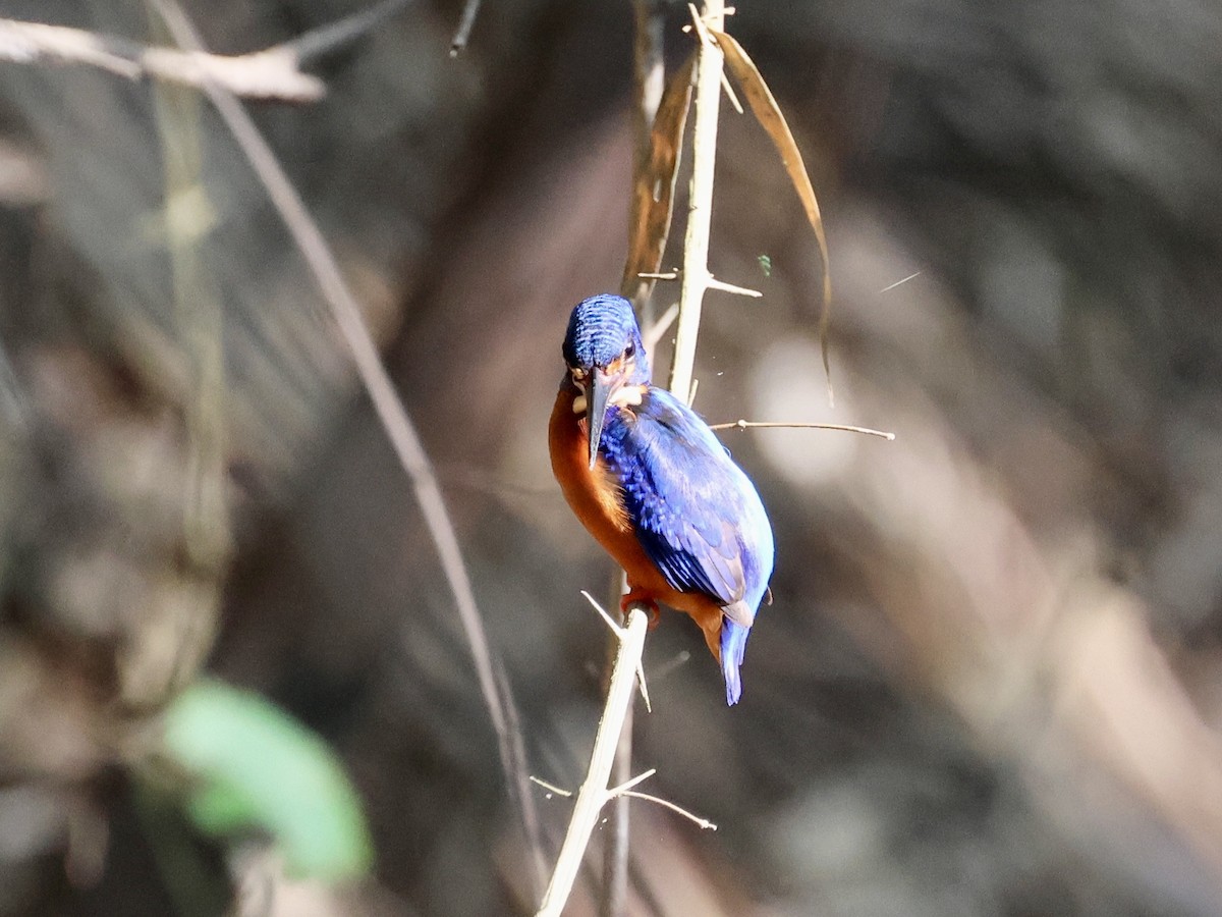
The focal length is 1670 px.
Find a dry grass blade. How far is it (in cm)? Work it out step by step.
Position in the image: (789, 161)
Edges: (723, 33), (830, 396)
Span in the image = √((830 − 723)² + (396 − 33)²) = 378 px
True span ≈ 9.0 cm
Depth = focal length × true span / span in the image = 1670 × 9.0 / 378 = 39.8 cm
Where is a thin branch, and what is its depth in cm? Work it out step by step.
Position in the image: (801, 426)
Edges: (709, 426), (894, 435)
Span in the image = √((894 − 709)² + (435 − 426)²) = 185 px
True span ≈ 4.3 cm
Depth = focal length × true span / span in the image = 1670 × 4.3 / 185 = 38.8 cm
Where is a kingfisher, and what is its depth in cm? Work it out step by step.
Position in the image: (658, 484)
Edges: (569, 316), (738, 697)
Span in the image = √((738 − 569)² + (697 − 316)²) = 417 px
True span ≈ 10.4 cm
Depth = focal length × true span / span in the image = 1670 × 10.4 / 417 = 41.6 cm
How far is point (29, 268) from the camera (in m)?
0.617
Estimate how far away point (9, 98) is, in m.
0.604
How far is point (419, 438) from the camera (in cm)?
58.7
